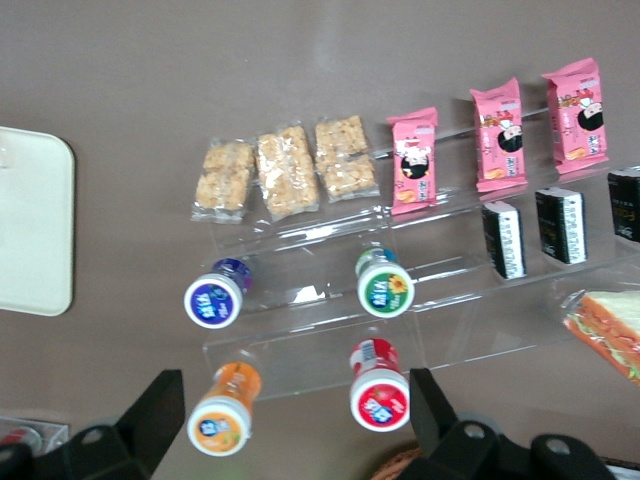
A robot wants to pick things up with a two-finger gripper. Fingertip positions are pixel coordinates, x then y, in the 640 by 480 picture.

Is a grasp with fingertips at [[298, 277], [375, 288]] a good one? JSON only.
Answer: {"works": false, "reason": "finger_hits_object"}

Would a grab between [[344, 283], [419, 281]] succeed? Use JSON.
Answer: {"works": true}

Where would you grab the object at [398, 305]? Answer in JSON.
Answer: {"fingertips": [[349, 294], [415, 270]]}

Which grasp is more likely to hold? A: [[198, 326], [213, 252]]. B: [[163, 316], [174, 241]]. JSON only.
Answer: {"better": "A", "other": "misses"}

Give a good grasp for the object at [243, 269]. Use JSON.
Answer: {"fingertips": [[191, 271], [247, 316]]}

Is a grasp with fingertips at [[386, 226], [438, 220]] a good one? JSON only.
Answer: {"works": false, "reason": "slips"}

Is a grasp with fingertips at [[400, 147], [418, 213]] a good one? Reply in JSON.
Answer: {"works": false, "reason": "finger_hits_object"}

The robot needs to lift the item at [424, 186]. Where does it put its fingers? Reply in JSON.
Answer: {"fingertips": [[382, 167], [436, 162]]}

